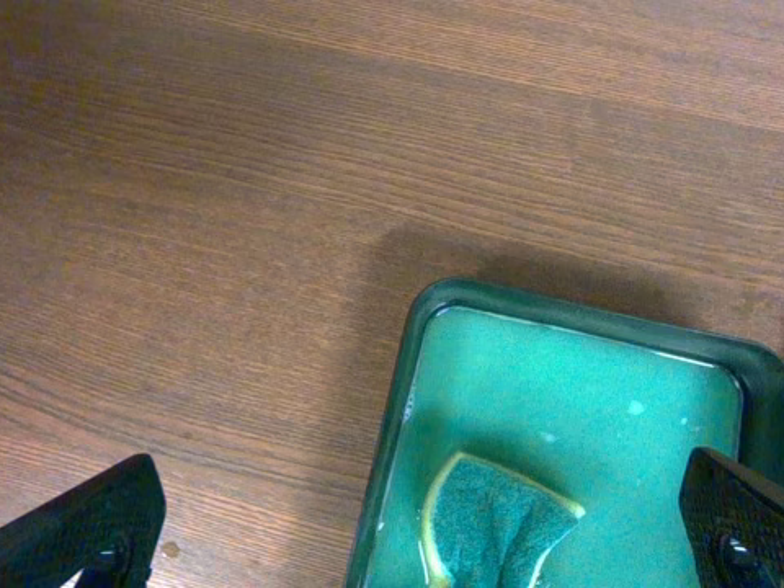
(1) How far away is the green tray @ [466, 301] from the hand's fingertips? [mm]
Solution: 199 mm.
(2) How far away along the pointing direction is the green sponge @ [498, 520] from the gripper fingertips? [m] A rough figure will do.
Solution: 0.10 m.
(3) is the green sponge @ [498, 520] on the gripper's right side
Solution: Yes.
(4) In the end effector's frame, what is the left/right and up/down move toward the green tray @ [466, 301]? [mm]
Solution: 22 mm right and 58 mm down.
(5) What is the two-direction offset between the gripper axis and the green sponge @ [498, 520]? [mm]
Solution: 34 mm right and 130 mm down.
